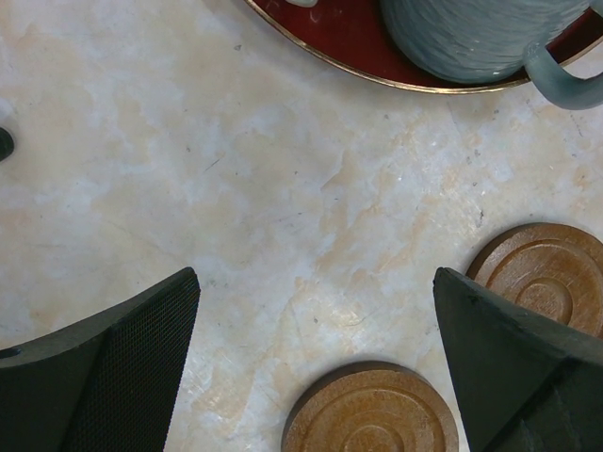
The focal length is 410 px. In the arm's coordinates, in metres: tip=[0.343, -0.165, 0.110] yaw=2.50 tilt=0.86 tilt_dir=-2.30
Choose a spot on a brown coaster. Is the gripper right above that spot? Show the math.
Brown coaster: at (545, 266)
Where the gripper would land: (299, 256)
Gap right in the picture ≈ 0.154 m
Gap up in the picture ≈ -0.007 m
Picture right, in the arm's axes = (cos(yaw), sin(yaw)) = (cos(2.50), sin(2.50)) = (-0.801, 0.598)
Picture up, in the arm's axes = (-sin(yaw), cos(yaw)) = (-0.598, -0.801)
Move = gap right * picture right + gap up * picture up = 0.154 * (-0.801, 0.598) + (-0.007) * (-0.598, -0.801) = (-0.119, 0.098) m
Target = tip + move = (0.343, -0.165) + (-0.119, 0.098) = (0.224, -0.067) m
Distance to move = sqrt((-0.119)^2 + 0.098^2) = 0.154 m
Lined up (within 0.02 m)? 0.154 >= 0.02, so no
